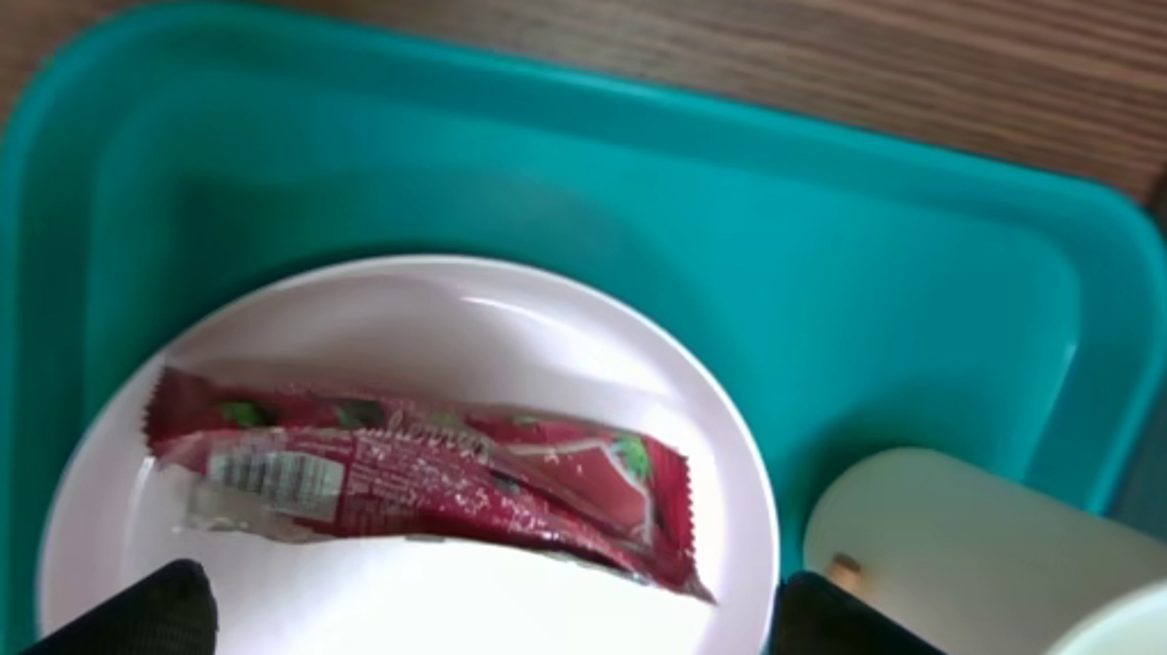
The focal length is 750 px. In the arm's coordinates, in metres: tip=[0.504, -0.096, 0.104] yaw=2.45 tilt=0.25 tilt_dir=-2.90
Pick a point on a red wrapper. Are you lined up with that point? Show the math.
Red wrapper: at (360, 463)
Where the gripper would land: (433, 373)
Error right in the image ≈ -0.018 m
Error up in the image ≈ -0.010 m
Image right, in the arm's axes = (cos(yaw), sin(yaw)) = (cos(2.45), sin(2.45)) = (-0.770, 0.638)
Image up, in the arm's axes = (-sin(yaw), cos(yaw)) = (-0.638, -0.770)
Move = error right * image right + error up * image up = -0.018 * (-0.770, 0.638) + (-0.010) * (-0.638, -0.770) = (0.020, -0.004) m
Goal = tip + move = (0.504, -0.096) + (0.020, -0.004) = (0.524, -0.100) m
Distance to move = sqrt(0.020^2 + (-0.004)^2) = 0.02040 m
Lined up (within 0.02 m)? 0.02040 >= 0.02, so no
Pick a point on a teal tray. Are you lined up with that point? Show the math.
Teal tray: at (914, 292)
Where the gripper would land: (433, 373)
Error right in the image ≈ 0.135 m
Error up in the image ≈ 0.019 m
Image right, in the arm's axes = (cos(yaw), sin(yaw)) = (cos(2.45), sin(2.45)) = (-0.770, 0.638)
Image up, in the arm's axes = (-sin(yaw), cos(yaw)) = (-0.638, -0.770)
Move = error right * image right + error up * image up = 0.135 * (-0.770, 0.638) + 0.019 * (-0.638, -0.770) = (-0.116, 0.072) m
Goal = tip + move = (0.504, -0.096) + (-0.116, 0.072) = (0.388, -0.024) m
Distance to move = sqrt((-0.116)^2 + 0.072^2) = 0.137 m
Lined up (within 0.02 m)? 0.137 >= 0.02, so no
